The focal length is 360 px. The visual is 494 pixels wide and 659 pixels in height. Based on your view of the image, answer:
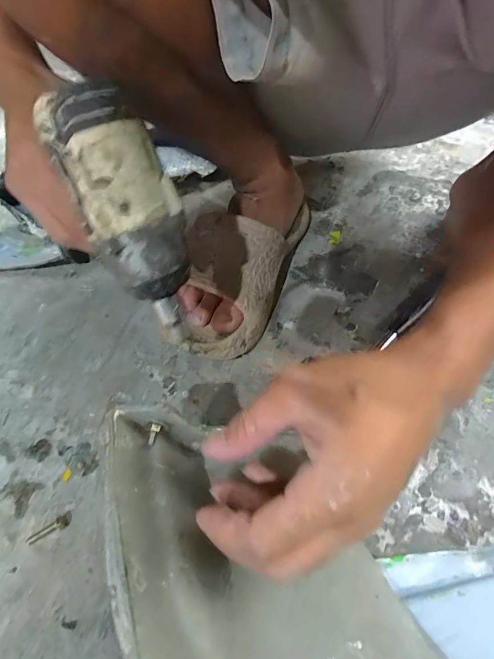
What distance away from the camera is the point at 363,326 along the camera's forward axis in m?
0.392

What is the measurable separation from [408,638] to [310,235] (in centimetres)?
42.0

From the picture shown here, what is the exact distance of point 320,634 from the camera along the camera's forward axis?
18.3 centimetres

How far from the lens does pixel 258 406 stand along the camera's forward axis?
0.195m

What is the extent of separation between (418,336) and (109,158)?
0.195 metres

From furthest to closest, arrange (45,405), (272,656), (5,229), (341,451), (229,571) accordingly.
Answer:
(5,229), (45,405), (229,571), (272,656), (341,451)

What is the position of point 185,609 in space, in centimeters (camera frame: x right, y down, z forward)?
(-3.1, 13.9, 18.0)

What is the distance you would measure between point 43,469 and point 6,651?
120 millimetres

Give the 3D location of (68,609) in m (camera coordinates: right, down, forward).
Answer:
(-0.127, 0.198, 0.257)

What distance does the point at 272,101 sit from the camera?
324mm

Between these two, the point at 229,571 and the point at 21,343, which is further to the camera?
the point at 21,343

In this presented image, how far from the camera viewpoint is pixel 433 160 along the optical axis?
58.2 centimetres

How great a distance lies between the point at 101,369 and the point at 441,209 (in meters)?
0.479

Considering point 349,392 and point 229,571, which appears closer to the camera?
point 349,392

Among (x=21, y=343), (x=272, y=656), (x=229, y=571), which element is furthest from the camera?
(x=21, y=343)

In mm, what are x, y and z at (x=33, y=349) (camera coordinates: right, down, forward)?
(-238, 22, 404)

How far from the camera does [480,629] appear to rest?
0.592ft

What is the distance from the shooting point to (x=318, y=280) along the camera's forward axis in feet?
1.449

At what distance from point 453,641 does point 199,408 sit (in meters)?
0.236

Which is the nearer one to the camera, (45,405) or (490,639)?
(490,639)

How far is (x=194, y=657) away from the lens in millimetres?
171

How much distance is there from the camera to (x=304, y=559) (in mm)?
166

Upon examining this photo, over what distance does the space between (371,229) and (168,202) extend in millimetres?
347
